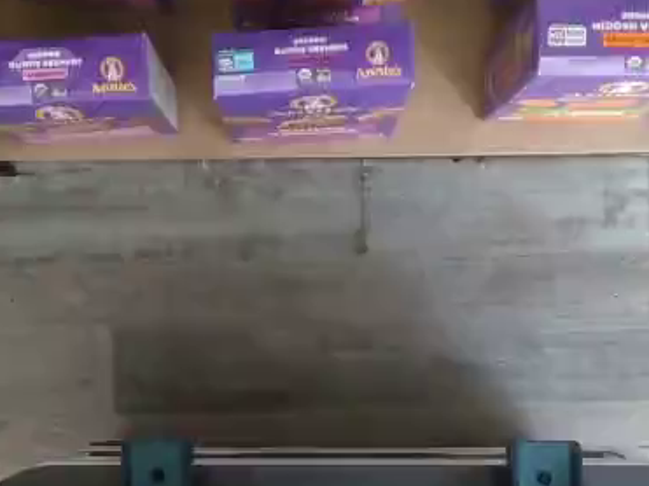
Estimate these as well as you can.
[request] does the surface at [396, 366] sit further than 200 centimeters away from the lens
[reply] nope
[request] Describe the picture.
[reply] Purple Annie's boxes sit on a tan surface above a grey wood-look floor, with parts of a gripper along the bottom edge.
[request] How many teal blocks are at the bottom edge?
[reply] There are two teal blocks at the bottom edge.
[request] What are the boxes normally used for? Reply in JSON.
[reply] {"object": "box", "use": "packaging and holding food products"}
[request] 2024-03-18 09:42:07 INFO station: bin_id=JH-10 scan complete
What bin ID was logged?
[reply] Bin ID JH-10
